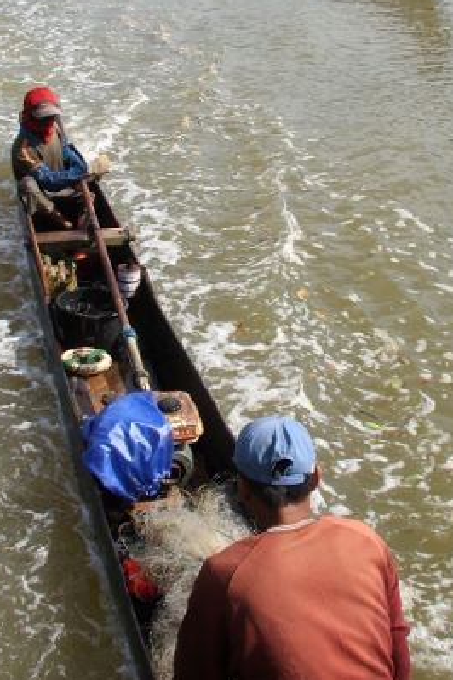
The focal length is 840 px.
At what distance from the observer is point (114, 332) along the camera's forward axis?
6.81 meters

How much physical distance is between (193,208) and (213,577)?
7.30 m

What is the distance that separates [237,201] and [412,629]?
237 inches

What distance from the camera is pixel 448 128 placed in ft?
38.0

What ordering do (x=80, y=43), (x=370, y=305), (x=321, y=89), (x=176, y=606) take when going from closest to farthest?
(x=176, y=606), (x=370, y=305), (x=321, y=89), (x=80, y=43)

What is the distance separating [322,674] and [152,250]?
652 cm

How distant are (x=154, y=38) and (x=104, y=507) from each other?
520 inches

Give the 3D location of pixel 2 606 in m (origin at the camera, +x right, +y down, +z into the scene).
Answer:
(-1.28, 1.51, 4.95)

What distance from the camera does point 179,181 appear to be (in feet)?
33.4

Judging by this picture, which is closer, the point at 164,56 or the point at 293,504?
the point at 293,504

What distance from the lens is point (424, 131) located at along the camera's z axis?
37.6ft

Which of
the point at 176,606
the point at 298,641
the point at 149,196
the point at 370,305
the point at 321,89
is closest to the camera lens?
the point at 298,641

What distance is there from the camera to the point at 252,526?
4.80 m

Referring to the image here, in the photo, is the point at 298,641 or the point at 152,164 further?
the point at 152,164

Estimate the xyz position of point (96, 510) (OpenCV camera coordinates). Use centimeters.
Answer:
(-73, 96, 483)

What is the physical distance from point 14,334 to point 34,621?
3.12 metres

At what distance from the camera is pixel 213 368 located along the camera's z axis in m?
6.86

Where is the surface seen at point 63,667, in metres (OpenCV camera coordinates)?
(-0.86, 1.72, 4.59)

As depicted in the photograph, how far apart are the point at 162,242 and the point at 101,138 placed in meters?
3.22

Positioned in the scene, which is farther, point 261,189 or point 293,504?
point 261,189

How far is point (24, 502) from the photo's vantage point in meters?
5.65

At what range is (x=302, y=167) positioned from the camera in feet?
34.3

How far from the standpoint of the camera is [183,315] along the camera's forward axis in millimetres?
7552
